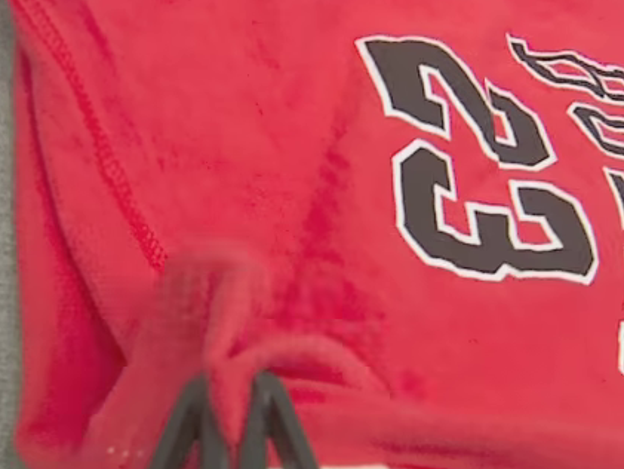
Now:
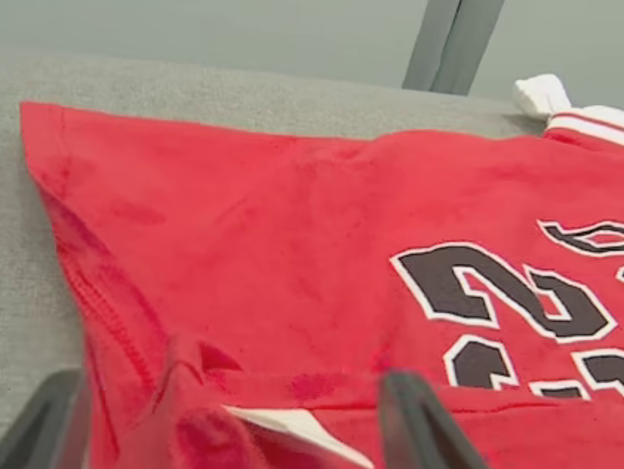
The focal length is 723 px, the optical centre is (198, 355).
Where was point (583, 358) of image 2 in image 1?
[518, 187]
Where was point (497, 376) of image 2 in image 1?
[439, 188]
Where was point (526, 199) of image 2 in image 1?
[501, 8]
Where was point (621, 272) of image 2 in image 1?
[572, 107]
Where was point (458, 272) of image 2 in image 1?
[423, 71]
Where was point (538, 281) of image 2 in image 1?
[494, 99]
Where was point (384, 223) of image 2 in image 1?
out of view
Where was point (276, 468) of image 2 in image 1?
moved
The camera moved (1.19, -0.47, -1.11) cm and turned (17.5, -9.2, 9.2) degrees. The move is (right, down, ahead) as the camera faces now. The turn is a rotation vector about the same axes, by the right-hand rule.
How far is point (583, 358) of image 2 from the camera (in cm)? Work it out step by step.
In image 1: (518, 187)
Lens distortion: small
With the camera's turn undone = (518, 187) rotated by (-17.5, 9.2, -9.2) degrees = (638, 345)
Disparity in x = 638 - 583 = 55 px
Pixels from centre = 638 - 198 = 440 px
Depth = (focal length * move right - pixels from centre * move ahead) / disparity = (723 * 1.19 - 440 * (-1.11)) / 55 = (860.37 - (-488.4)) / 55 = 1348.77 / 55 = 24.5 cm
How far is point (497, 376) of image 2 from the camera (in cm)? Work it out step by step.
In image 1: (439, 188)
Lens distortion: small
With the camera's turn undone = (439, 188) rotated by (-17.5, 9.2, -9.2) degrees = (553, 361)
Disparity in x = 553 - 497 = 56 px
Pixels from centre = 553 - 198 = 355 px
Depth = (focal length * move right - pixels from centre * move ahead) / disparity = (723 * 1.19 - 355 * (-1.11)) / 56 = (860.37 - (-394.05)) / 56 = 1254.42 / 56 = 22.4 cm
